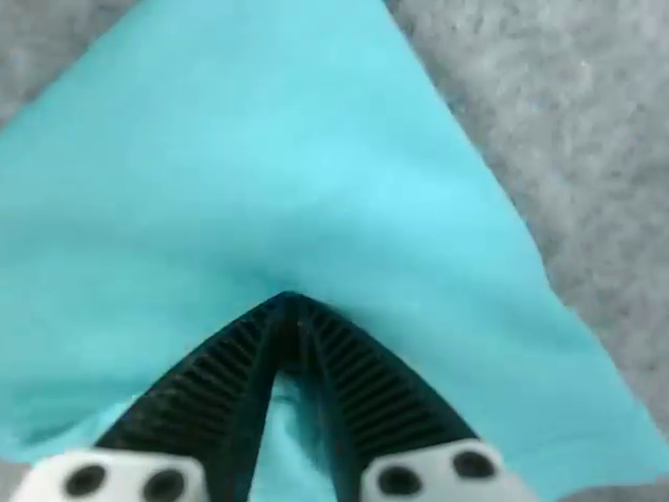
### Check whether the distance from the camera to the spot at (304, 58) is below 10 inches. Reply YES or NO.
YES

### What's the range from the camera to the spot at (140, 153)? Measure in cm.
That's 12.1 centimetres.

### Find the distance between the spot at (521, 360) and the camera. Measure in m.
The camera is 0.142 metres from the spot at (521, 360).

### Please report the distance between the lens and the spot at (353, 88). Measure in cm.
It's roughly 11.4 centimetres from the lens.

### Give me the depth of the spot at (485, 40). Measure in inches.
I'd estimate 4.4 inches.

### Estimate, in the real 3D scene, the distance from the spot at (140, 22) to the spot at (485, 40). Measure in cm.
I'd say 7.9 centimetres.

